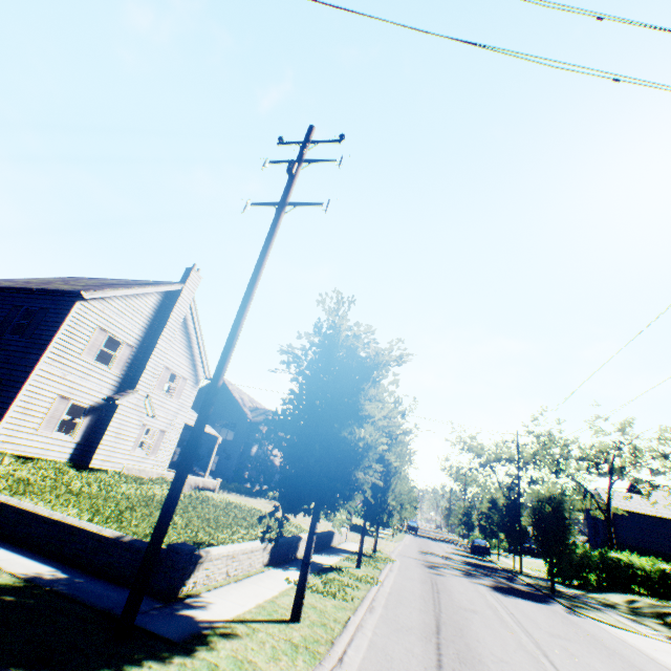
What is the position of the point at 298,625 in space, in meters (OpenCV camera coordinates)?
(-0.76, 5.89, 6.81)

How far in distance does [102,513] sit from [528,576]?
1242 inches

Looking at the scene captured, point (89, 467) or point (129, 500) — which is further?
point (89, 467)

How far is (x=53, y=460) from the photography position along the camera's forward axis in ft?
47.7

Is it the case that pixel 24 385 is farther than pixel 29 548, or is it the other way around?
pixel 24 385

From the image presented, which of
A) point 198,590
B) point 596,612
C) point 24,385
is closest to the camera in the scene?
point 198,590

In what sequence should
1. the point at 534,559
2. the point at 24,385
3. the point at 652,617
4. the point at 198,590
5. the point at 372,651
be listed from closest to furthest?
the point at 372,651, the point at 198,590, the point at 24,385, the point at 652,617, the point at 534,559

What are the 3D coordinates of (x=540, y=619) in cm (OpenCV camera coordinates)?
(789, 1092, 1292)

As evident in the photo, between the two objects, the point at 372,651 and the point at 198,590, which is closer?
the point at 372,651

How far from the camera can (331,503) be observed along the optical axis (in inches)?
305

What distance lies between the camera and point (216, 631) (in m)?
5.75

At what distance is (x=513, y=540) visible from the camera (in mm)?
31250

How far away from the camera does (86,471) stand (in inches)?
638

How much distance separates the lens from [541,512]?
2127 cm

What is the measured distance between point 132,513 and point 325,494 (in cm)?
1031

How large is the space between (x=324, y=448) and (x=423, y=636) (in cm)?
543

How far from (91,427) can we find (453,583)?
63.4ft

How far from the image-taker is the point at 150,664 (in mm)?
4438

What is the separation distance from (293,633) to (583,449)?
36364mm

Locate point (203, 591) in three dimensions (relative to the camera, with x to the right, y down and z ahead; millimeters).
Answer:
(-2935, 5719, 7484)

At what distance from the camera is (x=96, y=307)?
53.2ft

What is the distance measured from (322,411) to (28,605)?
18.9ft

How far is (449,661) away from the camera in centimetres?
706
